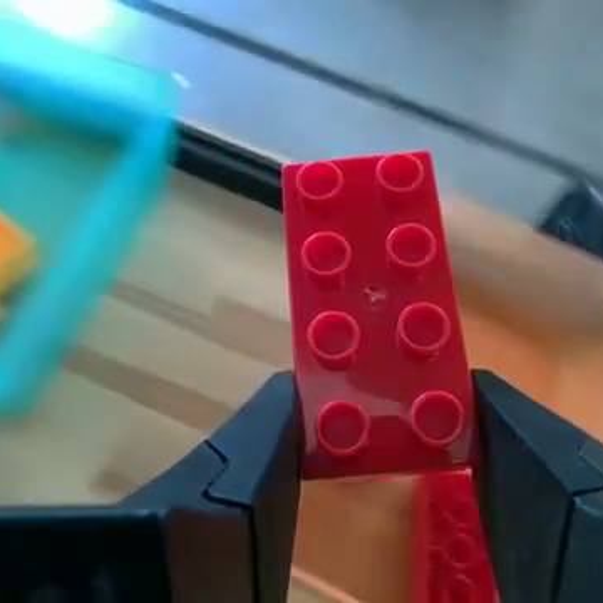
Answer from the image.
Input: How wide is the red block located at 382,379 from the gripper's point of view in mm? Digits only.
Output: 30
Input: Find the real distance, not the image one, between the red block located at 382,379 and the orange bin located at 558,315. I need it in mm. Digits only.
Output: 231
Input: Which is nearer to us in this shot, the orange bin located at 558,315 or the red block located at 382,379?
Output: red block
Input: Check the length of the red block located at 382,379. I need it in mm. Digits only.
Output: 61
